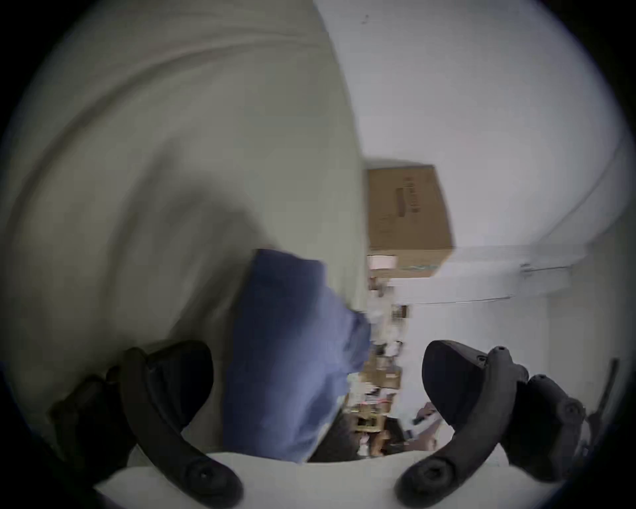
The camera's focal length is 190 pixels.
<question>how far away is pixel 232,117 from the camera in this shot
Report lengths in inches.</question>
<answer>3.1 in</answer>
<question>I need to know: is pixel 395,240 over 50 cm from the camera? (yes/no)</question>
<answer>Yes</answer>
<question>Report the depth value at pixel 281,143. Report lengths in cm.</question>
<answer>13.0 cm</answer>
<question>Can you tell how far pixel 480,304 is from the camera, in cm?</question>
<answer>268.9 cm</answer>
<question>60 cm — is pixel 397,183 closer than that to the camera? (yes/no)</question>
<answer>No</answer>
